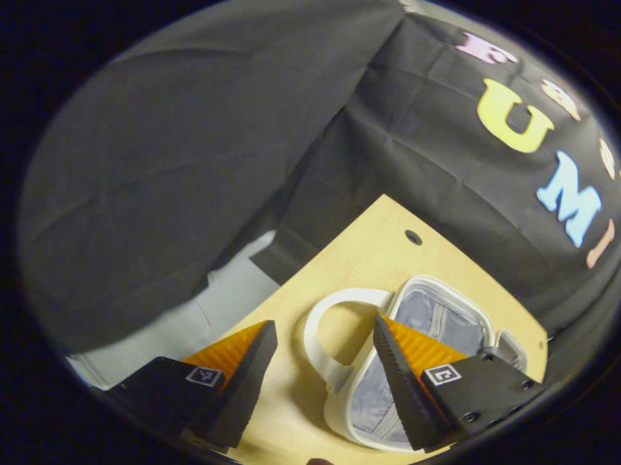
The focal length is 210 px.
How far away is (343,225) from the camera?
3.906 feet

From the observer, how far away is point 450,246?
0.630 meters

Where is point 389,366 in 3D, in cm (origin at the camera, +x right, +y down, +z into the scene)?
(4.3, 8.7, 8.6)

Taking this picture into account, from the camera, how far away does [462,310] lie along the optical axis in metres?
0.290

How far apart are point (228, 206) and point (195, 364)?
0.810 m

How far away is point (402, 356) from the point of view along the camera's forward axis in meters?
0.081

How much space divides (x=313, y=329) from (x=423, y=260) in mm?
408

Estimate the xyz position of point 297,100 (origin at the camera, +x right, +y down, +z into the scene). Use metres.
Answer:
(-0.062, -0.579, 0.636)

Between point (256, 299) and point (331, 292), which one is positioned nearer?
point (331, 292)

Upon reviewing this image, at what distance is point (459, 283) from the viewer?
466mm

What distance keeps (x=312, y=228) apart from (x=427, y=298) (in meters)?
1.039

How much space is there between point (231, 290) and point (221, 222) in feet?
1.512

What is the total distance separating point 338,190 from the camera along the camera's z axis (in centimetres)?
113.2

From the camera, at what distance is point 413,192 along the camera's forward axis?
880mm

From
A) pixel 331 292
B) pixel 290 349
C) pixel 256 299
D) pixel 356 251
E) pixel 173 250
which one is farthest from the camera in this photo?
pixel 256 299

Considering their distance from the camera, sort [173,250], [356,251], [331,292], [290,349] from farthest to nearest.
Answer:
[173,250] > [356,251] > [331,292] > [290,349]

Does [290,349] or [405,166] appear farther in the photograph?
[405,166]

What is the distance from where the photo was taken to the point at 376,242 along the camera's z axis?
18.98 inches

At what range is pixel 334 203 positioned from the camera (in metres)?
1.181

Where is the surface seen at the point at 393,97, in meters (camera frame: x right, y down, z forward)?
(0.389, -0.754, 0.732)

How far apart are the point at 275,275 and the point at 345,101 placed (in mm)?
1197

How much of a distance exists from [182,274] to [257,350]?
91.5 centimetres
